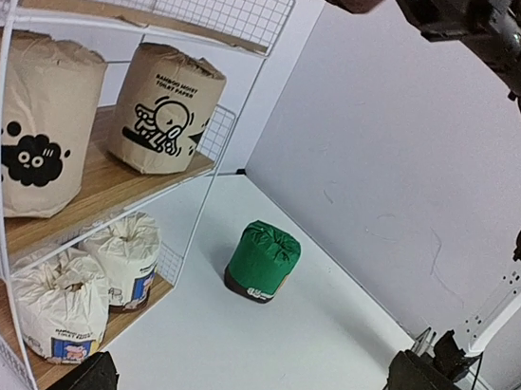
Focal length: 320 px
Prompt: Would moving the gripper ahead by 20 inches carry its fingertips past the beige roll at [171, 91]?
Response: yes

Prompt: In this gripper-camera shot, is the white roll at [124, 248] positioned more than 20 inches from the fingertips, measured point to point?
Response: no

Prompt: Based on this camera view, which vertical direction (up or down) moves the gripper toward the beige roll at [171, 91]?
Response: up

